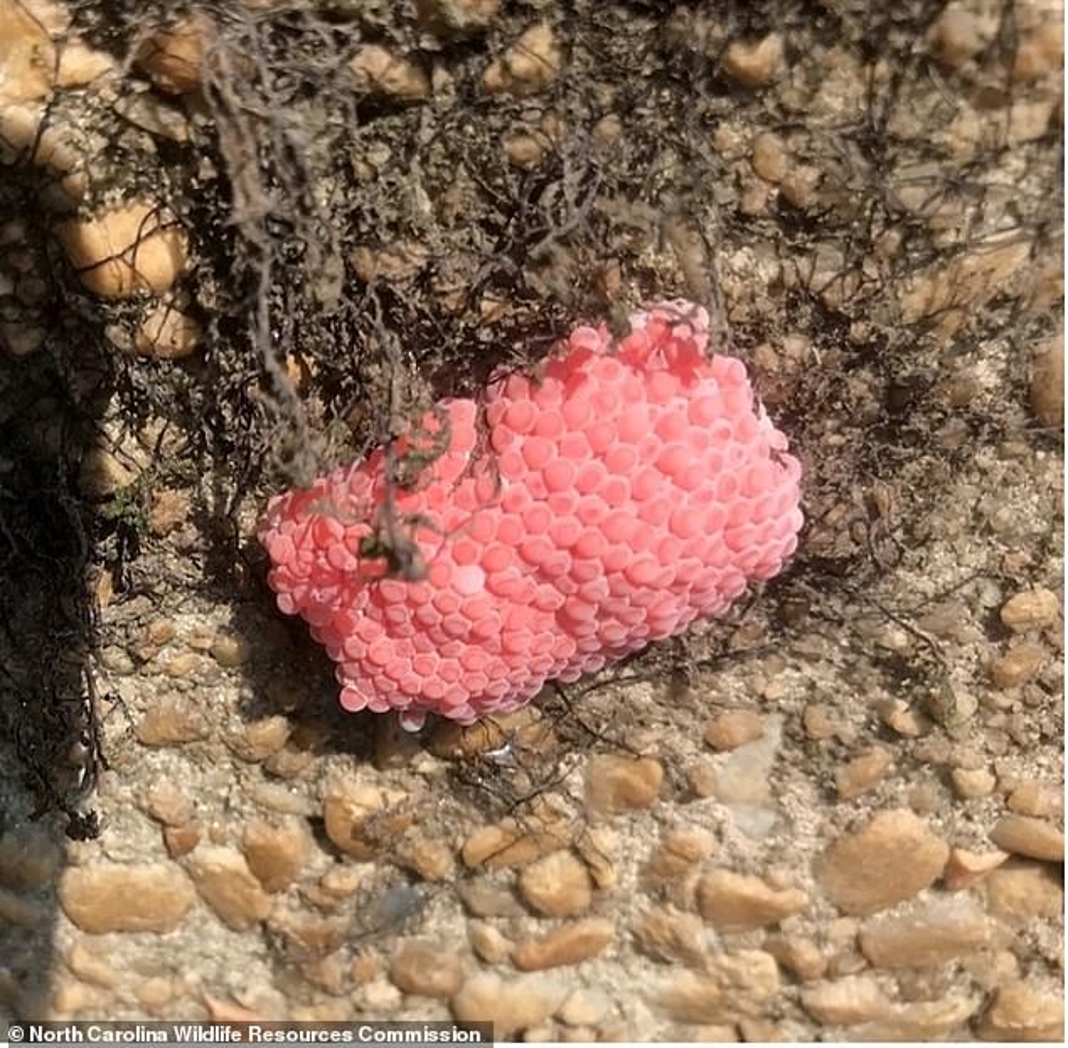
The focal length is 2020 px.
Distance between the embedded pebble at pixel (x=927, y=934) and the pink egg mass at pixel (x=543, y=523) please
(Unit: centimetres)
7.1cm
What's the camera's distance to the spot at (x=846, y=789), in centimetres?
20.7cm
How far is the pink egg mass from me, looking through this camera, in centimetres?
17.5cm
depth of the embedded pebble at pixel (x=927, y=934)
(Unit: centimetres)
21.3cm
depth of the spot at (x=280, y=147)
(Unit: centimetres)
17.6cm
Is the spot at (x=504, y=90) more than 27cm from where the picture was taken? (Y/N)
N
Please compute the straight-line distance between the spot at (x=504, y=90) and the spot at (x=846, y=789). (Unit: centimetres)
7.9cm
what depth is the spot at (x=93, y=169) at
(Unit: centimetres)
17.8cm
